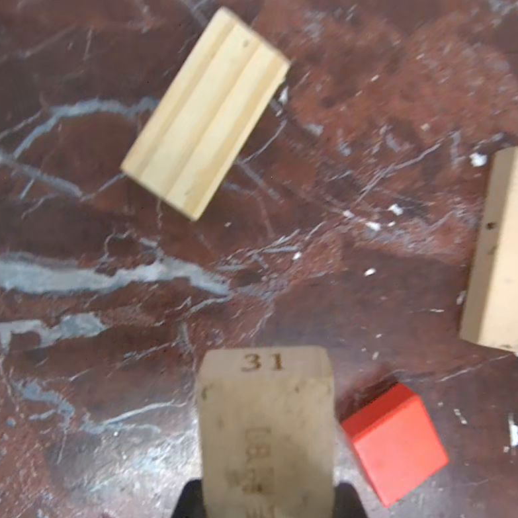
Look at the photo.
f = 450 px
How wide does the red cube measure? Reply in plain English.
The true width of the red cube is 1.2in.

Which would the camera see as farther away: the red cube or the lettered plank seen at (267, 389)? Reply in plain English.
Seen from the camera, of the red cube and the lettered plank seen at (267, 389) the further one is the red cube.

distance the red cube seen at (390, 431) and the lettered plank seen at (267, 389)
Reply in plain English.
The distance from the red cube seen at (390, 431) to the lettered plank seen at (267, 389) is 4.1in.

